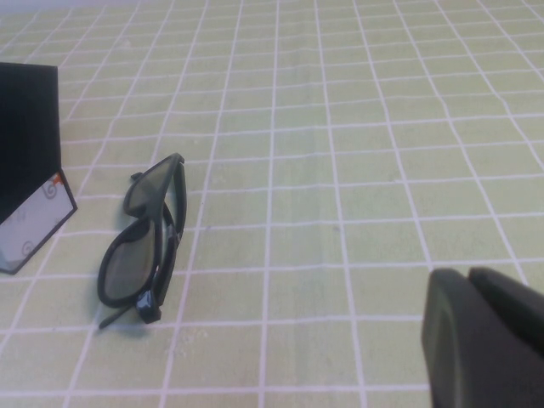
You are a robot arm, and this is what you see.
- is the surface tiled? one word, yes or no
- yes
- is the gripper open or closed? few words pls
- can't tell, only part visible
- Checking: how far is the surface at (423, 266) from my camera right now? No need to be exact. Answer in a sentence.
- The distance from the camera to the surface at (423, 266) comes out to 32 cm.
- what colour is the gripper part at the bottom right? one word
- black
